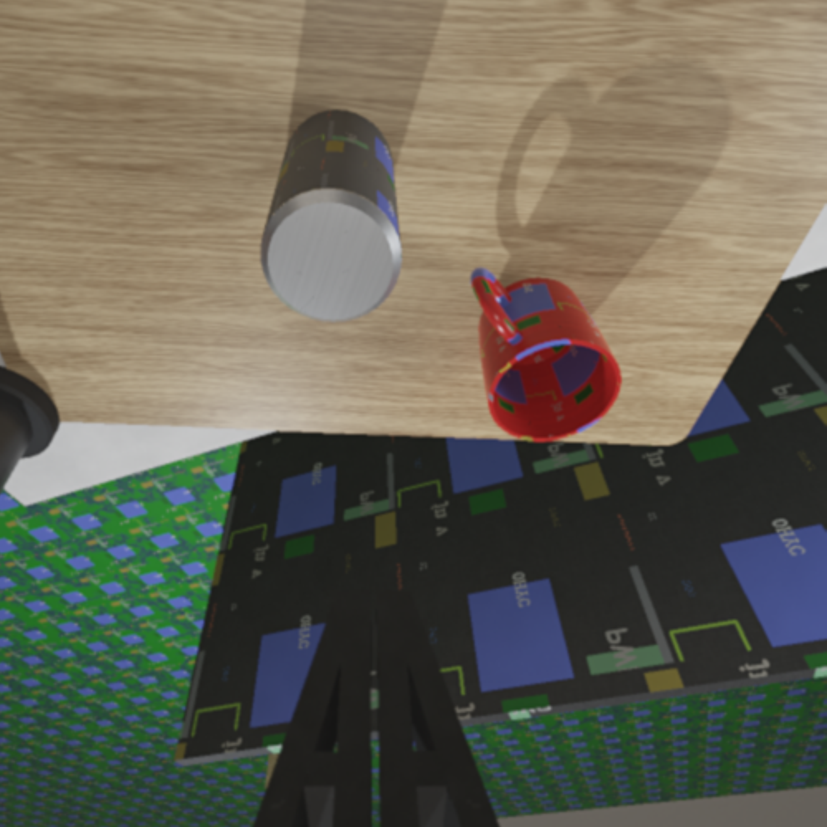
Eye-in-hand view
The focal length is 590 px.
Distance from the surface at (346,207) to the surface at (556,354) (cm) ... 25.1 centimetres
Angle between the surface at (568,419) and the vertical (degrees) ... 1°
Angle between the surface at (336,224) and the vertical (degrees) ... 90°
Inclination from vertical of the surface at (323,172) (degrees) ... 0°
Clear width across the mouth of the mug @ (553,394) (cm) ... 7.7 centimetres
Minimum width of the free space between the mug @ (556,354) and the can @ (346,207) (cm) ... 6.2 centimetres
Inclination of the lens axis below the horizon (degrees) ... 49°
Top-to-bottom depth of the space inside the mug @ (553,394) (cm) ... 7.8 centimetres
